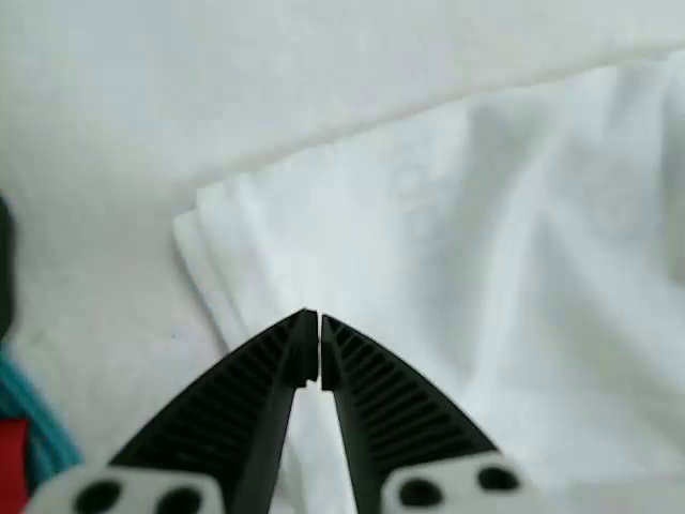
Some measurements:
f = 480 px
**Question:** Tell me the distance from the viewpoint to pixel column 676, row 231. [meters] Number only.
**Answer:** 0.172

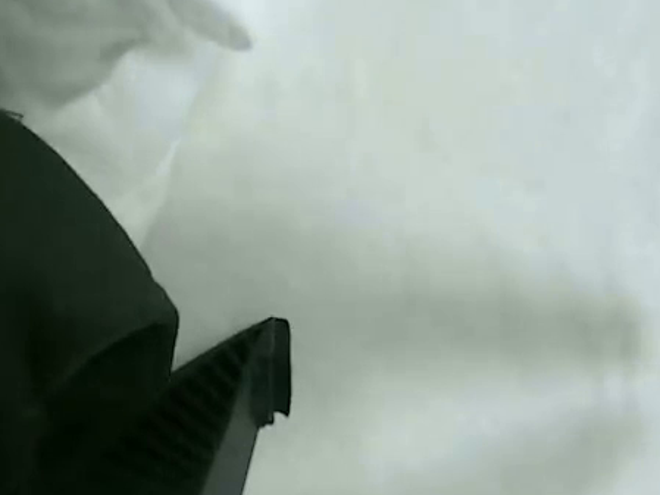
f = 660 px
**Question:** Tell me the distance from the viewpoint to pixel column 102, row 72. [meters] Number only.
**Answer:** 0.119

